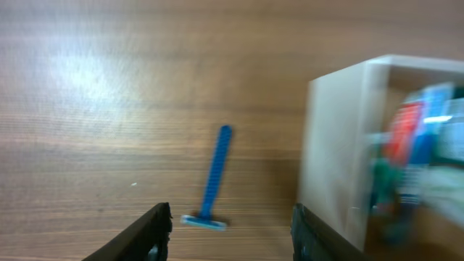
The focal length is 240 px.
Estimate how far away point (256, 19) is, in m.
0.253
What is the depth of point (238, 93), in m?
0.258
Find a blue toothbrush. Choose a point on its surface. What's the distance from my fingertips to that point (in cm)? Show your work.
Where the fingertips would meet: at (230, 214), depth: about 9.5 cm
Blue toothbrush: at (201, 221), depth: about 26.3 cm
Ahead = object depth - fingertip depth = 26.3 - 9.5 = 16.8 cm
Right of the fingertips: about -3.4 cm
Down from the fingertips: about 6.7 cm
Straight-line distance = sqrt(ahead^2 + right^2 + down^2) = sqrt(16.8^2 + (-3.4)^2 + 6.7^2) = 18.4 cm
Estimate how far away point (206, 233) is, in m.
0.267
